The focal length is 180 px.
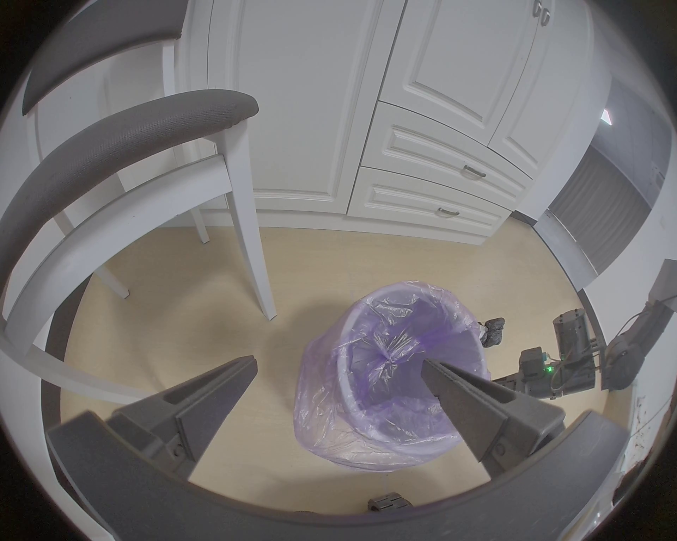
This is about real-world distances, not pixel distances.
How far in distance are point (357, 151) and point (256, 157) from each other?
0.900ft

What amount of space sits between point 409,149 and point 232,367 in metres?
0.593

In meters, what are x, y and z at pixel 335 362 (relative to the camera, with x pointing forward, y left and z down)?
(0.192, 0.003, 0.103)

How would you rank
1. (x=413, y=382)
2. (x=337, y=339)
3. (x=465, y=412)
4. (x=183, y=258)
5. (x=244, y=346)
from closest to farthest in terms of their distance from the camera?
(x=465, y=412)
(x=337, y=339)
(x=413, y=382)
(x=244, y=346)
(x=183, y=258)

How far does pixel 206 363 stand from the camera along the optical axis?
0.338 meters

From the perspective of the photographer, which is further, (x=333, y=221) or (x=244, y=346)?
(x=333, y=221)

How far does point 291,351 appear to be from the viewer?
0.401 metres

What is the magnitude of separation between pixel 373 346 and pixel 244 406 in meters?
0.311

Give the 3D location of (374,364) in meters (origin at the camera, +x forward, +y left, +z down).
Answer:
(0.268, -0.057, 0.149)

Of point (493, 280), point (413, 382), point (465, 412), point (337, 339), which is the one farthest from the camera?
point (493, 280)

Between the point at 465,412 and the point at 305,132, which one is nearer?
the point at 465,412

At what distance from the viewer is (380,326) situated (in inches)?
10.09

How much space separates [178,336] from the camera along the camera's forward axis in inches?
13.92

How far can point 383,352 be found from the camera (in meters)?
0.272

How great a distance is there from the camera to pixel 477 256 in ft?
2.605

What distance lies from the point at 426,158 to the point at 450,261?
0.447m

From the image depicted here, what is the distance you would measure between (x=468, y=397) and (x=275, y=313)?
0.442 meters

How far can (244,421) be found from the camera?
28.7cm

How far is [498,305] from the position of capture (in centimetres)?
61.5

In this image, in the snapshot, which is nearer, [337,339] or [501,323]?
[337,339]

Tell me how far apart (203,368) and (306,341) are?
0.257 meters

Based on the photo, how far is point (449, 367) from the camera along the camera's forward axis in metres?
0.073

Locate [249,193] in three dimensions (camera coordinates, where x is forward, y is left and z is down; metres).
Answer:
(0.182, 0.099, -0.087)
